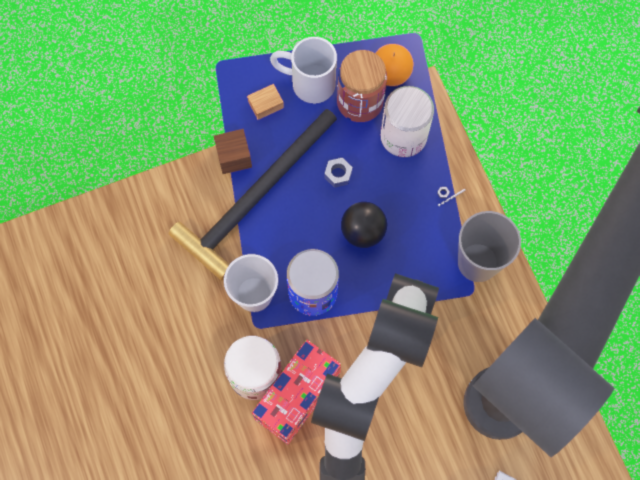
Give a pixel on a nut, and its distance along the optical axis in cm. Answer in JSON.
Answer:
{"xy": [341, 165], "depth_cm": 161.6}

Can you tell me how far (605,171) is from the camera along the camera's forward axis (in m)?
2.314

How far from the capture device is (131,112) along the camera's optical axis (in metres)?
2.353

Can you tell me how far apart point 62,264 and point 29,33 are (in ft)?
3.348

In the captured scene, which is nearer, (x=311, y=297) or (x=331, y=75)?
(x=311, y=297)

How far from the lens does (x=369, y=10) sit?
2.434 m

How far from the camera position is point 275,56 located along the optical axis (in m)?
1.608

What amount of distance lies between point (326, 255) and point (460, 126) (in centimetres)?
34.9

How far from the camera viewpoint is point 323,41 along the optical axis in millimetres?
1595

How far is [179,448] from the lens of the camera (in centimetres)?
150.0

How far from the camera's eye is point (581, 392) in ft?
2.720

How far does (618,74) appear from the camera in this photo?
2.386 metres

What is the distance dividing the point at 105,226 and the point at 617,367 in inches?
45.72

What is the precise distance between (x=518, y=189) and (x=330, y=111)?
799 mm

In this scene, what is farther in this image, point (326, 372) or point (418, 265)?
point (418, 265)

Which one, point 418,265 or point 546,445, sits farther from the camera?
point 418,265

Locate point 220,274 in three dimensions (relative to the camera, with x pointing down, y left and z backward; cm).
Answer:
(5.2, 15.0, -155.2)

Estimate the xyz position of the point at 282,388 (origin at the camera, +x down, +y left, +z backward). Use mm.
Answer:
(208, 53, -1444)
